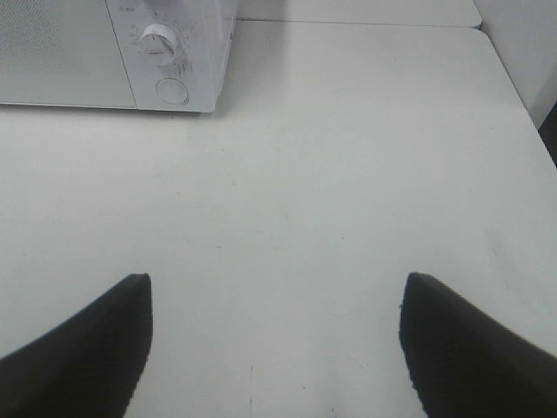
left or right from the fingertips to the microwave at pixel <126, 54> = Left
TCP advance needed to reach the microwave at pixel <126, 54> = 38.7 centimetres
